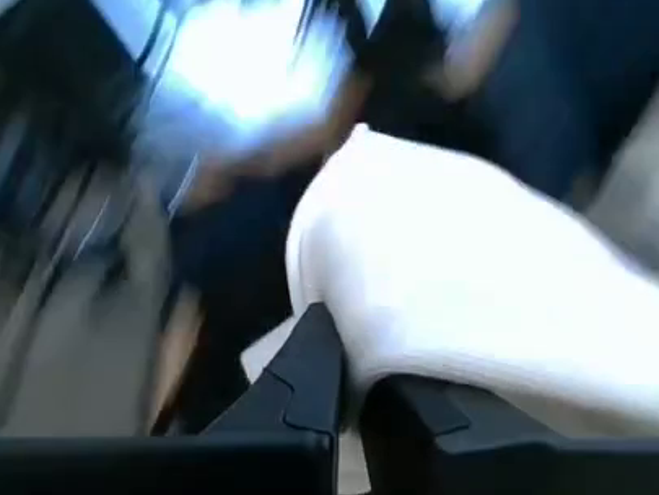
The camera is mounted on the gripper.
1. Estimate the camera's range to the point at (404, 416). I need it in millimeters.
68 millimetres
2. Of the point at (402, 331) and the point at (581, 171), which lies nearer to the camera?
the point at (402, 331)
3. Which has the larger distance to the camera, the point at (586, 135) or the point at (391, 275)?
the point at (586, 135)
4. What's the z-distance of the point at (399, 355) from the camera? I need it in millimeters.
79 millimetres
5. depth of the point at (435, 388)
I need it in millimeters.
70 millimetres
6. Say how far the point at (586, 135) is from the point at (581, 171). I need it in millimeters.
29 millimetres
